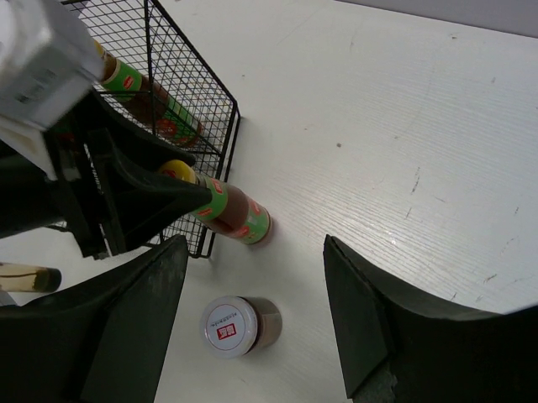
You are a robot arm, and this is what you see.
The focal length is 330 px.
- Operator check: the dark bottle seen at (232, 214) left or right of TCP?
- left
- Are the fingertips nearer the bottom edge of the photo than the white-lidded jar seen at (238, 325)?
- no
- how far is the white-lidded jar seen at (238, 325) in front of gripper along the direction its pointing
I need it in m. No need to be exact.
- approx. 0.03 m
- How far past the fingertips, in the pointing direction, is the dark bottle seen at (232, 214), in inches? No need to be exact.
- approx. 5 in
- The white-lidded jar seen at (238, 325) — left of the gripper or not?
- yes
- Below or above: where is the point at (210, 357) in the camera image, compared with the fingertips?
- below
